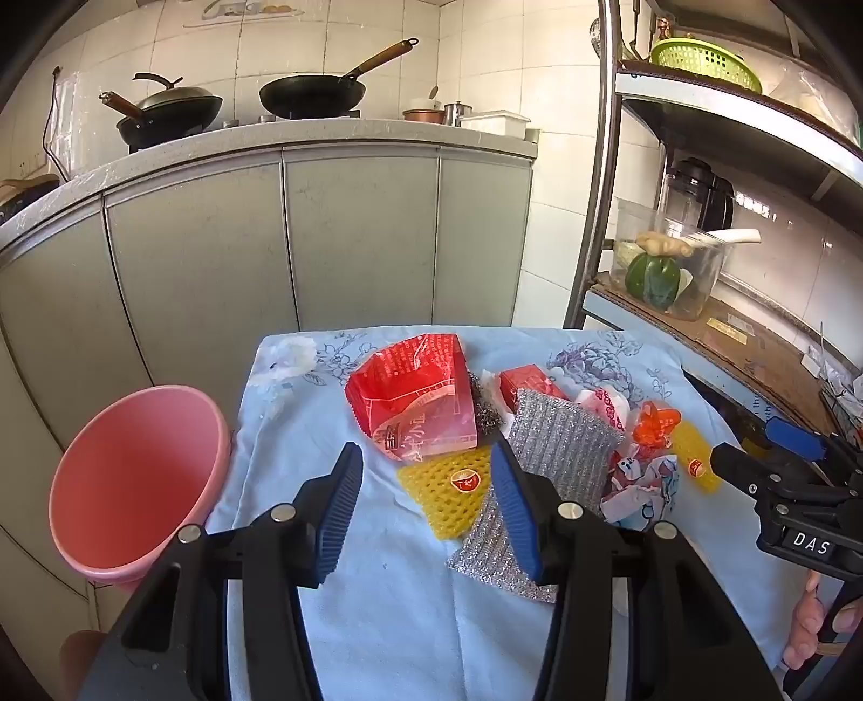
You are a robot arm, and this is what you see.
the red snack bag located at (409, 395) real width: 8cm
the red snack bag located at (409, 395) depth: 21cm
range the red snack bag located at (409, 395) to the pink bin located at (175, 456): 31cm
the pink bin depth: 30cm
